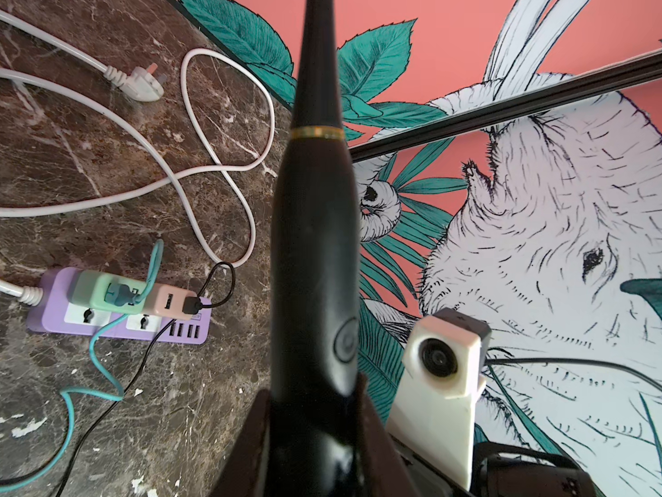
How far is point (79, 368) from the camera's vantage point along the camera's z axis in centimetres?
26.4

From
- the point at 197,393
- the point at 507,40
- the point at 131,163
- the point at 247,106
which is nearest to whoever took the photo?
the point at 131,163

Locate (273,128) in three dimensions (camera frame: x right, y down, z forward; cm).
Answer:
(-10.8, -20.8, 54.7)

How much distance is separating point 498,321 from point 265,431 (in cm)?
68.3

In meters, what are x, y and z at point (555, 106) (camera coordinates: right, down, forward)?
(0.472, -0.282, 0.657)

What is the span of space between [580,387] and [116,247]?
2.443 ft

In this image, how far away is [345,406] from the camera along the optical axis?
0.243 feet

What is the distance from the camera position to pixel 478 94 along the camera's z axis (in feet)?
2.168

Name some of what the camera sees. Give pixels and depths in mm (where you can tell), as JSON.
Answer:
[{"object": "thin black cable", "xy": [112, 406]}, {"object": "purple power strip", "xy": [53, 311], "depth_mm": 226}, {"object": "black electric toothbrush", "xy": [315, 251]}]

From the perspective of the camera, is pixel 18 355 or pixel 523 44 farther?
pixel 523 44

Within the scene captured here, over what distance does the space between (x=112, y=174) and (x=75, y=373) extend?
0.180 metres

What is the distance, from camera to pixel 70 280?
0.237 metres

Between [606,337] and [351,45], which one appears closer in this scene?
[351,45]

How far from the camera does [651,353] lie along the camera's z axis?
536mm

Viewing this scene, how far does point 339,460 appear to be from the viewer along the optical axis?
7.0 centimetres

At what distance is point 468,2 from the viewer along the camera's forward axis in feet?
1.516

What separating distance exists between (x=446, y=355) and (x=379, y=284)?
610 mm

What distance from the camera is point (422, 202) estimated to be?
760 millimetres
